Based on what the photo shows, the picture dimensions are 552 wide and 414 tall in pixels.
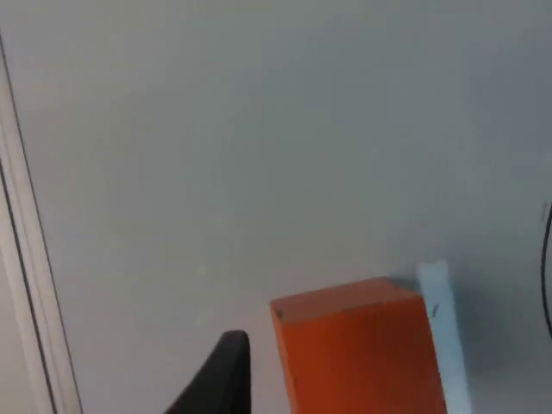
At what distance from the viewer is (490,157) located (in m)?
0.251

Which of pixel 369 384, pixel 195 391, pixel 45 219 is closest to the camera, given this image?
pixel 195 391

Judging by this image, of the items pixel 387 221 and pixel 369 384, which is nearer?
pixel 369 384

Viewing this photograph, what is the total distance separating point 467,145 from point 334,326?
0.394 feet

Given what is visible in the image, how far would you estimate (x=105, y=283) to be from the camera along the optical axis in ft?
0.766

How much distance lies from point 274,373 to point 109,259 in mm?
90

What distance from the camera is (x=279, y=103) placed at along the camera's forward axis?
249 mm

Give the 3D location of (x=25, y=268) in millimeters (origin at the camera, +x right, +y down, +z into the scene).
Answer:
(-109, 22, 230)

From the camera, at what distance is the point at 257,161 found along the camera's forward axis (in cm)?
24.5

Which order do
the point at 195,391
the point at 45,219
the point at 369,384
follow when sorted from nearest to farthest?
the point at 195,391
the point at 369,384
the point at 45,219

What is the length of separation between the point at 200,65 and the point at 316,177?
0.075 metres

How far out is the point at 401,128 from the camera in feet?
0.828

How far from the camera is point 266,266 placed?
0.242 meters

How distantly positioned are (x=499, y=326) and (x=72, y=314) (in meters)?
0.193

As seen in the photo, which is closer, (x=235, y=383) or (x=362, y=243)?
(x=235, y=383)

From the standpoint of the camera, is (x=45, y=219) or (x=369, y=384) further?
(x=45, y=219)

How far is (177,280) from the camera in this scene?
9.33 inches

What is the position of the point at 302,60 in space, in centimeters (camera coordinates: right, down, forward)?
(1.1, -7.4, 25.2)

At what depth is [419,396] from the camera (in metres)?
0.184

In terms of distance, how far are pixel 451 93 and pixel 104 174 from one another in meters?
0.166

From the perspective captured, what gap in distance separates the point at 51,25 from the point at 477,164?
0.205 meters

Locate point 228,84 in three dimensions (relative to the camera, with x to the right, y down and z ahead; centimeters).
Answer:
(-2.4, -6.1, 24.7)

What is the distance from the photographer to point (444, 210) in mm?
247
